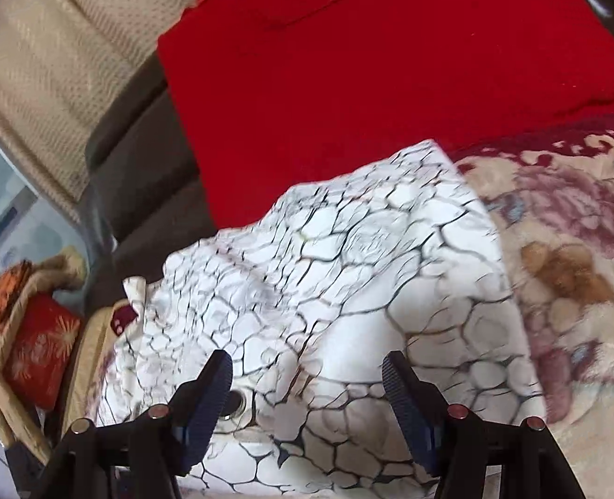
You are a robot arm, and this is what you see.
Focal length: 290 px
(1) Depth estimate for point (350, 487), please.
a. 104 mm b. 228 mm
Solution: a
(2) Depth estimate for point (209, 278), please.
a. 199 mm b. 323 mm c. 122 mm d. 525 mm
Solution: b
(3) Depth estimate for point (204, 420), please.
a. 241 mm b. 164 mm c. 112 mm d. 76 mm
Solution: d
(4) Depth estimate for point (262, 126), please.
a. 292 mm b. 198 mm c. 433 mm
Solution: c
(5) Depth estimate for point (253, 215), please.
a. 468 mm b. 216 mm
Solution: a
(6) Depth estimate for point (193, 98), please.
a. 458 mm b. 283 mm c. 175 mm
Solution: a
